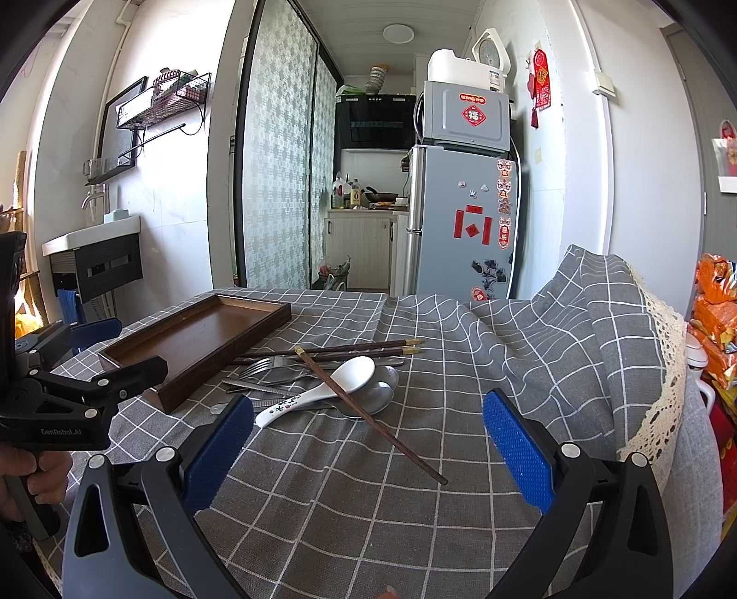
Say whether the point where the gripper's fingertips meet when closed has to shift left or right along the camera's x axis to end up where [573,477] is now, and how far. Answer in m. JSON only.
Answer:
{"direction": "right", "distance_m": 0.052}

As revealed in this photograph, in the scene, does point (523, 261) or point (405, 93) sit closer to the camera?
point (523, 261)

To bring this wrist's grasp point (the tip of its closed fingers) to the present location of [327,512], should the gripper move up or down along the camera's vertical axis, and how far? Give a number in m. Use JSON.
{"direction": "down", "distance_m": 0.096}

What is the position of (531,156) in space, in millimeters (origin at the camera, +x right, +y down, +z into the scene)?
(596, -558, 789)

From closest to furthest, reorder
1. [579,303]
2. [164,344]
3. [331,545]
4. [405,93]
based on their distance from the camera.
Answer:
[331,545]
[579,303]
[164,344]
[405,93]

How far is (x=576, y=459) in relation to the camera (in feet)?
0.181

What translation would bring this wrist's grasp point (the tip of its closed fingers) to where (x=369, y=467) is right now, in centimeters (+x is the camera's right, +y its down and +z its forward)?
(0.0, 8.3, 6.3)

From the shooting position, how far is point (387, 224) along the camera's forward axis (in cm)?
218.9

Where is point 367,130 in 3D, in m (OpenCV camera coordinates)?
(0.001, -1.681, 2.261)

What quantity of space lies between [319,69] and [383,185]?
4.113 feet

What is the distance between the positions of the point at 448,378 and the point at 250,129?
1.223 metres

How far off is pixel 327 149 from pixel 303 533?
2501 mm

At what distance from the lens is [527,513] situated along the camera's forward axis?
13.6cm

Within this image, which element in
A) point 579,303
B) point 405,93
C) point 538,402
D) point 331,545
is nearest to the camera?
point 331,545

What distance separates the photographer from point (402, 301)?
554 mm

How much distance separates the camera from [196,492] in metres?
0.056

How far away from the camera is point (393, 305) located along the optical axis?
537mm

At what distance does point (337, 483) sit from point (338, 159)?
2770 mm

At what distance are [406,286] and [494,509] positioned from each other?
2.958 feet

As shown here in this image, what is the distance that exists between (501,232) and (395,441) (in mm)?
910

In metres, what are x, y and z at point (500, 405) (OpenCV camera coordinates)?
(0.050, 0.036, 0.094)

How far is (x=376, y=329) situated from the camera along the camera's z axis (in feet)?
1.400

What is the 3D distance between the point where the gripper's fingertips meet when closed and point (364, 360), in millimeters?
167

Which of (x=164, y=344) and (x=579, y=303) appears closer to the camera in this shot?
(x=579, y=303)

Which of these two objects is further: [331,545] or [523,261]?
[523,261]

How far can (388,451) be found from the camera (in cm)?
20.8

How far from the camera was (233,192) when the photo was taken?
3.160ft
